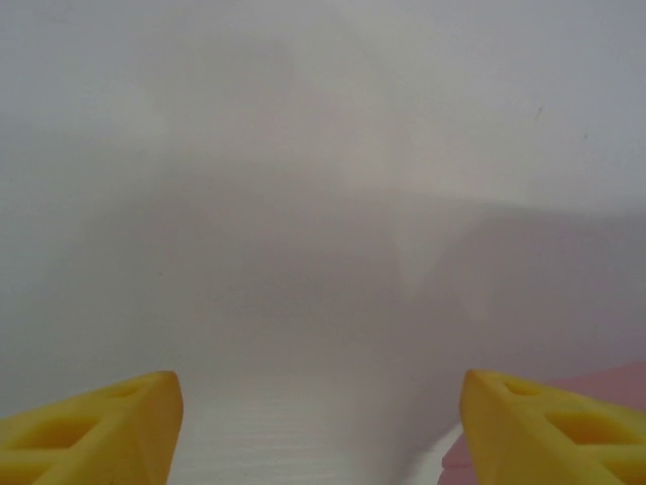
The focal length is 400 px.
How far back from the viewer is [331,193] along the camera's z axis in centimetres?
18.9

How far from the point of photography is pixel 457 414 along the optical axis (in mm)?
176

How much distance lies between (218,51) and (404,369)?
0.173 m

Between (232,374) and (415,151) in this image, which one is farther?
(415,151)

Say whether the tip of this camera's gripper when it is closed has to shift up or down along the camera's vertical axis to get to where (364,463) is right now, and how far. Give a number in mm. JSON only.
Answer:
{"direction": "down", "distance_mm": 53}

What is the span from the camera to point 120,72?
17.1cm

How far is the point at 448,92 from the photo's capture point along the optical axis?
9.32 inches

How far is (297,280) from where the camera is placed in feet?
0.558

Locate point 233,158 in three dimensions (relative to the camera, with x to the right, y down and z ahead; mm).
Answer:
(-38, -38, 177)

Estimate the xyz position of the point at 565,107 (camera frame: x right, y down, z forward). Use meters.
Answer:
(0.171, -0.093, 0.272)

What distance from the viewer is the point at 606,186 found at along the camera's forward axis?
261mm

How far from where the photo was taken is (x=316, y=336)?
16.6cm

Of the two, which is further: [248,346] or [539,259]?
[539,259]

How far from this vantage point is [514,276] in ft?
0.693

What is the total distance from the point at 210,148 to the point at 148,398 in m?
0.122

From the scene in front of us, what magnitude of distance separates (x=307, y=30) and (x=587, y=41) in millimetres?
240

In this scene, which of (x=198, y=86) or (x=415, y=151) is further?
(x=415, y=151)

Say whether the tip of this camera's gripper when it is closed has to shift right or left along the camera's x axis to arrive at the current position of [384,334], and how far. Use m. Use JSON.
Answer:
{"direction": "right", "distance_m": 0.027}

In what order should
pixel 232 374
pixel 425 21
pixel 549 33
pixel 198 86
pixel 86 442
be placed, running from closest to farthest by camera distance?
pixel 86 442 → pixel 232 374 → pixel 198 86 → pixel 425 21 → pixel 549 33

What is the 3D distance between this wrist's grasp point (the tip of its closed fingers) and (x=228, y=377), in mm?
69

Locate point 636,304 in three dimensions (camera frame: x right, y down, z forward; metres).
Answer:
(0.192, 0.037, 0.237)

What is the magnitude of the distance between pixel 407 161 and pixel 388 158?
1.2 cm

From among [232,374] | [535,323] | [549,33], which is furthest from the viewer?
[549,33]

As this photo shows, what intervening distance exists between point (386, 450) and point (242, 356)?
7.1cm

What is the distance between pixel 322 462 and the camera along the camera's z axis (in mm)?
152

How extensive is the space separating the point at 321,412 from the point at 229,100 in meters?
0.144

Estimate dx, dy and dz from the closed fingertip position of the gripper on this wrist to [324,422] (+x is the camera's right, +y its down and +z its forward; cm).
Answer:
(0.0, 3.7, 6.3)
